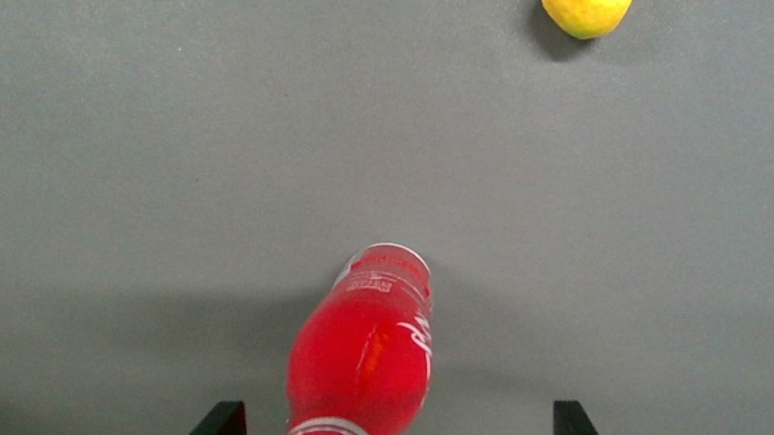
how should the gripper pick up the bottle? close the jaws gently around its sides so it doesn't get squashed or roll away.
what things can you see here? a red bottle, part of a yellow fruit-like object, and two dark gripper tips
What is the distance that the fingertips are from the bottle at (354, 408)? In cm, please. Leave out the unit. 2.5
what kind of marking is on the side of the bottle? it has white, curvy script-like lettering on a red background.
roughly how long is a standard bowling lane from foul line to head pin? about 60 feet
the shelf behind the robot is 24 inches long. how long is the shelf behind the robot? 24 inches
